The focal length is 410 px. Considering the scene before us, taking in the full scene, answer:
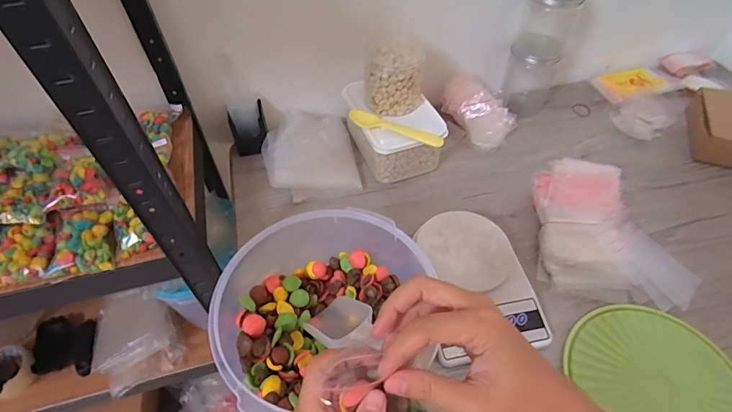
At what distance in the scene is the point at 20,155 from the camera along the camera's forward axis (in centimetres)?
55.9

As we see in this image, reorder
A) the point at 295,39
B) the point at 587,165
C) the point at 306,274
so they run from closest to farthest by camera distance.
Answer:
the point at 306,274, the point at 587,165, the point at 295,39

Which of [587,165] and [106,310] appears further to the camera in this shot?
[106,310]

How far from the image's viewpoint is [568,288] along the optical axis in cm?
58.5

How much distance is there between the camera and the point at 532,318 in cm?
54.7

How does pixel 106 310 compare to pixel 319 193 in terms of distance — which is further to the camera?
pixel 106 310

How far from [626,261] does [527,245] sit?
0.130 meters

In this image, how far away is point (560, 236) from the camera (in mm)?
617

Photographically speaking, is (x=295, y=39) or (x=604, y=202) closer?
(x=604, y=202)

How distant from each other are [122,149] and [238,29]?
374mm

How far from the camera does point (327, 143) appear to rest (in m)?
0.774

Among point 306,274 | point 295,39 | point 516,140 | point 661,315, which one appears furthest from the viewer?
point 516,140

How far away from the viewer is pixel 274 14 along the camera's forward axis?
2.235ft

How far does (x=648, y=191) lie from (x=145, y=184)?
30.02 inches

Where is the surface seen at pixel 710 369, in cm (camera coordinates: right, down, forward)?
(42.5, 20.2, 51.1)

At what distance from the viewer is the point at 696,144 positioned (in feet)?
2.565

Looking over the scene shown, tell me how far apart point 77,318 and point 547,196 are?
3.086 feet

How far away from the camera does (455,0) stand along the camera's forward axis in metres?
0.785

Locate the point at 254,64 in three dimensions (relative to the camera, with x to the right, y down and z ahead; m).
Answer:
(-0.193, -0.246, 0.719)

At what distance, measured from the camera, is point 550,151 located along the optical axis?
2.559 feet

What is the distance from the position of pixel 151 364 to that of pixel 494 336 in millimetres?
769

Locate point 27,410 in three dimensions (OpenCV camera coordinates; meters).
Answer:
(-0.646, 0.390, 0.791)

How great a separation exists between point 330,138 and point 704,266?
2.063 ft
